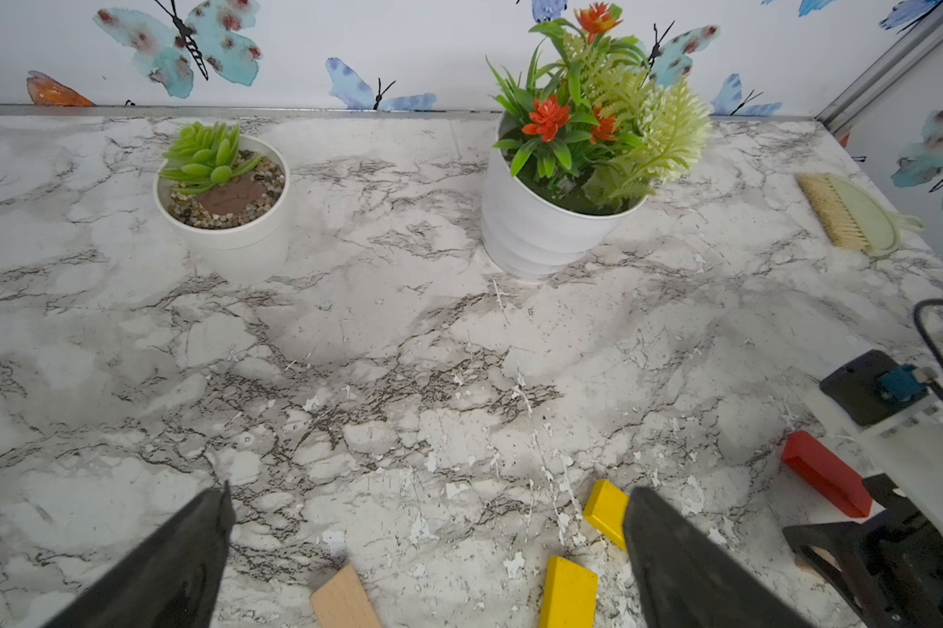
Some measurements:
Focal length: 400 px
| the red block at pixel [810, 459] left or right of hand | Right |
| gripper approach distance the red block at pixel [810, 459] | 0.167 m |
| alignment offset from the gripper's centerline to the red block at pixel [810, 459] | Right by 0.320 m, down by 0.185 m |
